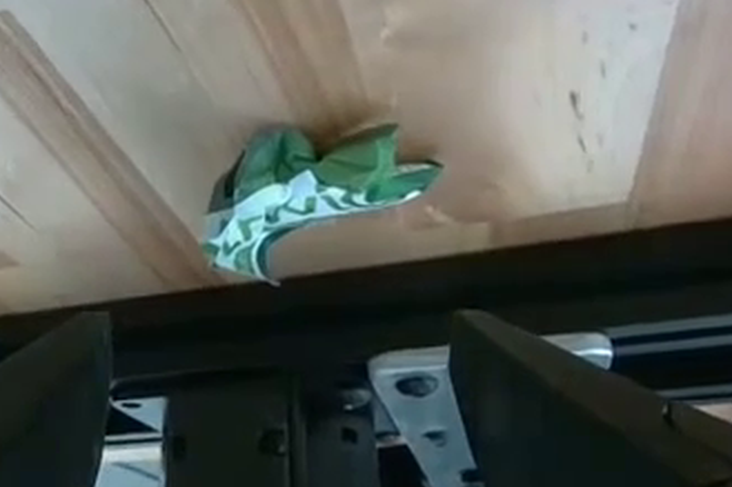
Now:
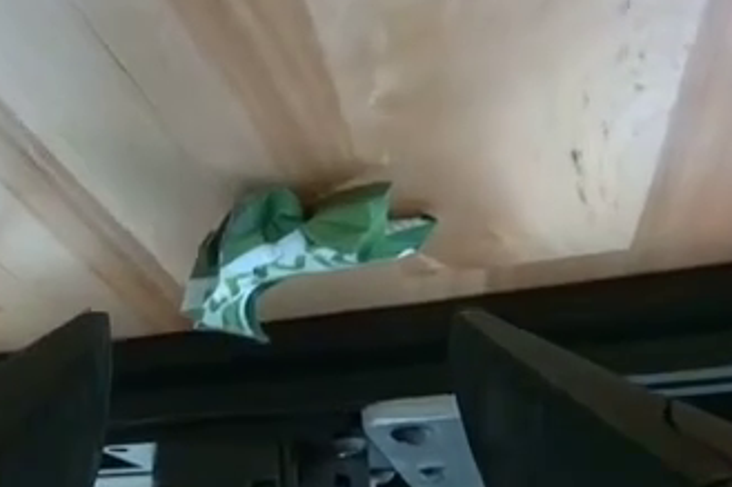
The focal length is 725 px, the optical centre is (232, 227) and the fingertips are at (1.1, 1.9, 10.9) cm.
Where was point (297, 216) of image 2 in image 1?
[309, 157]
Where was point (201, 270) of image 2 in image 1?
[217, 203]
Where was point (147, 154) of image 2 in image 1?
[168, 96]
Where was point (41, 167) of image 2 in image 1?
[66, 111]
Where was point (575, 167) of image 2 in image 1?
[574, 112]
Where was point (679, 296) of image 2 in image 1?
[676, 250]
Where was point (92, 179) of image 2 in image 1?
[114, 123]
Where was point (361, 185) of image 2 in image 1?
[370, 128]
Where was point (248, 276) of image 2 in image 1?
[259, 220]
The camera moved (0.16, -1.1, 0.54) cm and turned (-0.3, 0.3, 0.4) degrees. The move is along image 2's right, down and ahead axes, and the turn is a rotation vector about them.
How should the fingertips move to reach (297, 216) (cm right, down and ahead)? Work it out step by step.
Match in image 1: (309, 157)
Lens distortion: small
Without the rotation = (309, 157) rotated by (0.3, -0.3, -0.4) degrees = (305, 153)
Parallax in y = 153 − 216 = -63 px
Pixels from centre = 153 − 227 = -74 px
Depth = (focal length × move down − pixels from centre × move ahead) / parallax = (725 × (-1.1) − (-74) × 0.54) / (-63) = (-797.5 − (-39.96)) / (-63) = -757.54 / (-63) = 12.0 cm
Right of the camera = (x − centre x) × depth / focal length = (297 − 232) × 12.0 / 725 = 1.1 cm
Down from the camera = (y − centre y) × depth / focal length = (216 − 227) × 12.0 / 725 = -0.2 cm
From the fingertips = (right, down, depth) − fingertips = (1.1, -0.2, 12.0) − (1.1, 1.9, 10.9) = (0.0, -2.1, 1.1) cm
Would closing now pinch that exact spot? no
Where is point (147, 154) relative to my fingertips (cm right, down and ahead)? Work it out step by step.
Match in image 1: (168, 96)
Lens distortion: small
Without the rotation = (168, 96) rotated by (0.3, -0.3, -0.4) degrees = (163, 92)
Parallax in y = 92 − 154 = -62 px
Pixels from centre = 92 − 227 = -135 px
Depth = (focal length × move down − pixels from centre × move ahead) / parallax = (725 × (-1.1) − (-135) × 0.54) / (-62) = (-797.5 − (-72.9)) / (-62) = -724.6 / (-62) = 11.7 cm
Right of the camera = (x − centre x) × depth / focal length = (147 − 232) × 11.7 / 725 = -1.4 cm
Down from the camera = (y − centre y) × depth / focal length = (154 − 227) × 11.7 / 725 = -1.2 cm
From the fingertips = (right, down, depth) − fingertips = (-1.4, -1.2, 11.7) − (1.1, 1.9, 10.9) = (-2.5, -3.1, 0.8) cm
Would closing now pinch that exact spot? no
